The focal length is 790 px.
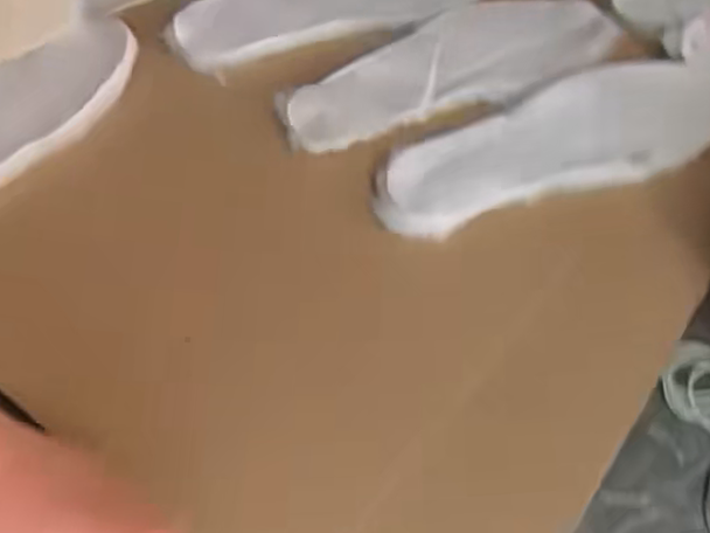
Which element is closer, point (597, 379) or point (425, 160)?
point (597, 379)

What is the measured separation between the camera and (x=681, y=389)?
0.49m

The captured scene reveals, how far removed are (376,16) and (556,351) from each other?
0.31 m

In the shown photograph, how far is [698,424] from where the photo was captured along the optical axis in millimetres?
483

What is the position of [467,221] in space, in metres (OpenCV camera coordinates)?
(0.078, -0.032, 0.534)

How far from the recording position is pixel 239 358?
1.655ft

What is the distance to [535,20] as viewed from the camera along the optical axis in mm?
630

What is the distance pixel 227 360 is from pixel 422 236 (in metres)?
0.15

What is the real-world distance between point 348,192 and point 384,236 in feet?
0.14

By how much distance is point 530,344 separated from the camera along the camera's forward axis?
0.50 m

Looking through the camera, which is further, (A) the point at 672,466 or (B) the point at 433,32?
(B) the point at 433,32

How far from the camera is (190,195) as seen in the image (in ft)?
1.79

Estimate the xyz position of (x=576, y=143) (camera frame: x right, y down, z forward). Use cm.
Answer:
(16.3, -9.0, 56.1)

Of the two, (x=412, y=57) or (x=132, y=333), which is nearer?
(x=132, y=333)

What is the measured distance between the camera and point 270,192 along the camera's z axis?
0.56 metres

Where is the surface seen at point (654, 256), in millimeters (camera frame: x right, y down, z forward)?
(203, -7, 522)

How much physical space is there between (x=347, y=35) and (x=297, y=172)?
0.14m

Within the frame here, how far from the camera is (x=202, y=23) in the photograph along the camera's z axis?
2.069ft

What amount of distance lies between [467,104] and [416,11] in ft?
0.34

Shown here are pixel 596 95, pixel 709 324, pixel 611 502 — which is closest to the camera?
pixel 611 502

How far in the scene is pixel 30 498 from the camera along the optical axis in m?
0.35

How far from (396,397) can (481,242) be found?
0.378 feet

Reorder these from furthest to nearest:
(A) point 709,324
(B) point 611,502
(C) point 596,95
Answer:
(C) point 596,95 → (A) point 709,324 → (B) point 611,502
